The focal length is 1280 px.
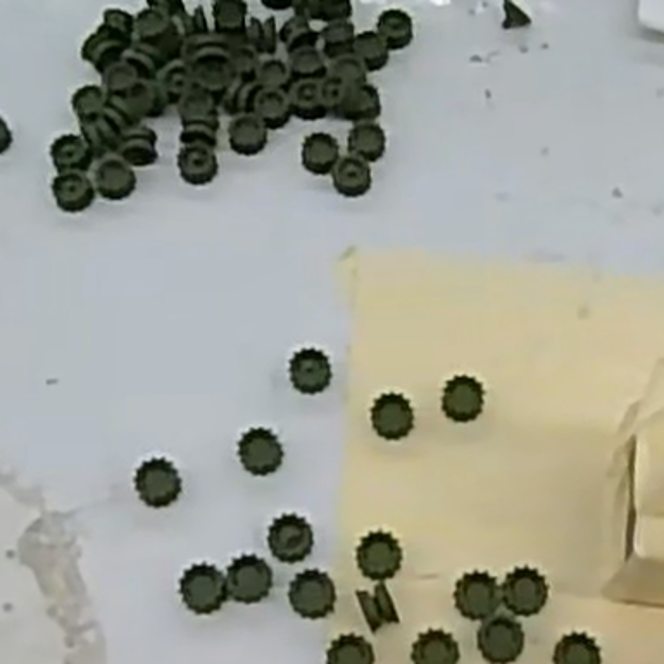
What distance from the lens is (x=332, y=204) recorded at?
0.289 metres

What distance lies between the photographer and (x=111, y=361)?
28.0 centimetres

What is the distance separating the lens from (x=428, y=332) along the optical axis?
277 millimetres

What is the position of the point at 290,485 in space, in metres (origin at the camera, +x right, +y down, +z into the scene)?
(-0.008, 0.031, 0.263)

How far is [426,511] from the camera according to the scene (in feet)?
0.852

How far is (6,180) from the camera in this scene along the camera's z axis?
0.980ft

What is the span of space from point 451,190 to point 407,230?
0.014 meters

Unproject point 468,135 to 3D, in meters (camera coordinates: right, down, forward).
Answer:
(0.032, -0.046, 0.296)

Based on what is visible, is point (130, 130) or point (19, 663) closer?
point (19, 663)

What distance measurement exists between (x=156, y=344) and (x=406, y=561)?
7.2 centimetres

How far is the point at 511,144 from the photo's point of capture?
29.4 cm

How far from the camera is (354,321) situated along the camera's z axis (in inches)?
10.95

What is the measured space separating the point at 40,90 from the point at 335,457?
0.376 feet

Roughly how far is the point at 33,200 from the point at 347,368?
0.083m

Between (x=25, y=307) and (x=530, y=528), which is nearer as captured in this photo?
(x=530, y=528)

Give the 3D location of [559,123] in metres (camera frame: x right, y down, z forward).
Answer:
(0.053, -0.049, 0.295)

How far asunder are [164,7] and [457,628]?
0.161 metres

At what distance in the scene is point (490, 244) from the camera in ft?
0.932

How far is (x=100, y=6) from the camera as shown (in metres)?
0.311

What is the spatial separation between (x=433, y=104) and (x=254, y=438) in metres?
0.092

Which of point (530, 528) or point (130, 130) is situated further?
point (130, 130)
